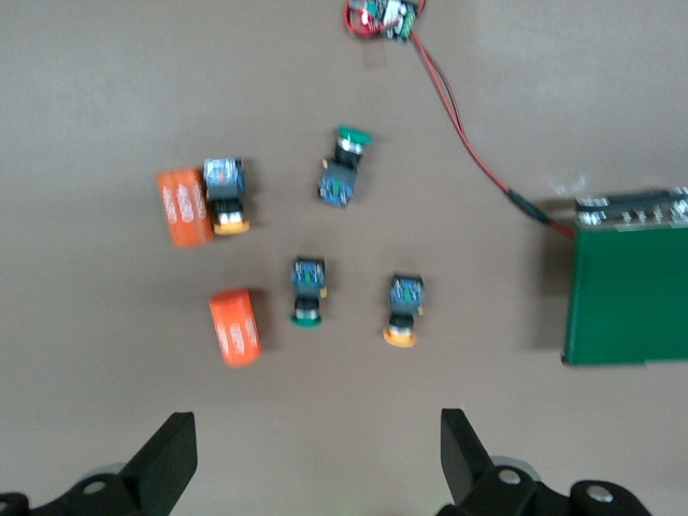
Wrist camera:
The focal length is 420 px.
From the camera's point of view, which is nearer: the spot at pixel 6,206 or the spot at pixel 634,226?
The spot at pixel 634,226
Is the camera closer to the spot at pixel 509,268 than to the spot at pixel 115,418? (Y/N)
Y
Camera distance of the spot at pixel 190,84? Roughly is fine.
44 cm
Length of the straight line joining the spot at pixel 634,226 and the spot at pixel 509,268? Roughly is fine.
13 cm
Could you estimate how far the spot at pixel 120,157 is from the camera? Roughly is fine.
46 cm
